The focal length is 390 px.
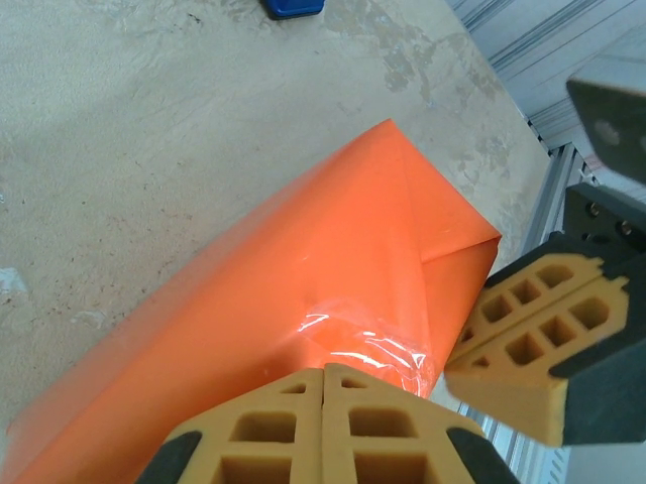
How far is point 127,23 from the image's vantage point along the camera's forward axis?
0.257m

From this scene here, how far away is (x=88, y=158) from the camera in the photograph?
0.730 ft

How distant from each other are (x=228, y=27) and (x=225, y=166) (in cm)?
11.9

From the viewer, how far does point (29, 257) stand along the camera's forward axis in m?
0.196

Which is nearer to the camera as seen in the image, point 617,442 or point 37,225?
point 617,442

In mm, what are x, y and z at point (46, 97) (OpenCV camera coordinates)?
(-153, -80, 218)

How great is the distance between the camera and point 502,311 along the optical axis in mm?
149

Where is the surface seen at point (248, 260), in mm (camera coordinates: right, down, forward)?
(-18, 5, 100)

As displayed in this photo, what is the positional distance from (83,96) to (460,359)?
246mm

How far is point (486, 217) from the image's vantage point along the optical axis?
0.438 metres

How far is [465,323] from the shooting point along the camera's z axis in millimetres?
149

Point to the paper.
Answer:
[304, 291]

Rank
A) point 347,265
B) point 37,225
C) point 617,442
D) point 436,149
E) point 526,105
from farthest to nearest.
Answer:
point 526,105
point 436,149
point 37,225
point 617,442
point 347,265

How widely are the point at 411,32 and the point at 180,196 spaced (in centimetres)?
34.9

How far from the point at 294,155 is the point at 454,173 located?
0.203 m

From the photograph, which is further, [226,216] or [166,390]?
[226,216]

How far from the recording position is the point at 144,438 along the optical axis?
78 millimetres

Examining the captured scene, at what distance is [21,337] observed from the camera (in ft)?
0.610
